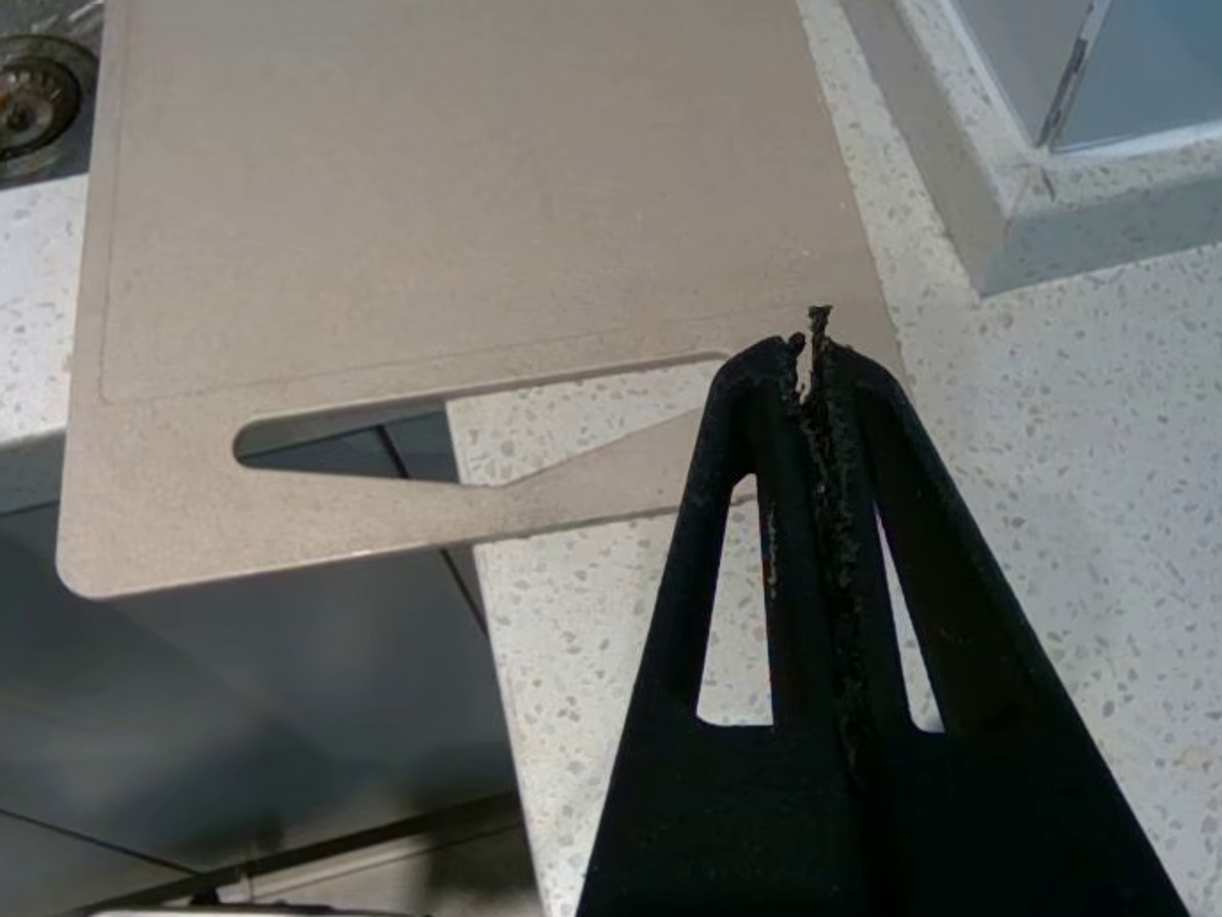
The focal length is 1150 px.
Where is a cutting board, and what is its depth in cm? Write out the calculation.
Location: (440, 78)
Edges: (89, 188), (850, 188)
Size in pixels = 850 - 89 = 761 px
True size: about 25.3 cm
Distance = focal length * true size / size in pixels = 1150 * 25.3 / 761 = 38.2 cm
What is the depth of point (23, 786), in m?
0.673
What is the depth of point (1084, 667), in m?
0.304
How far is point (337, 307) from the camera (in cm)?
35.8
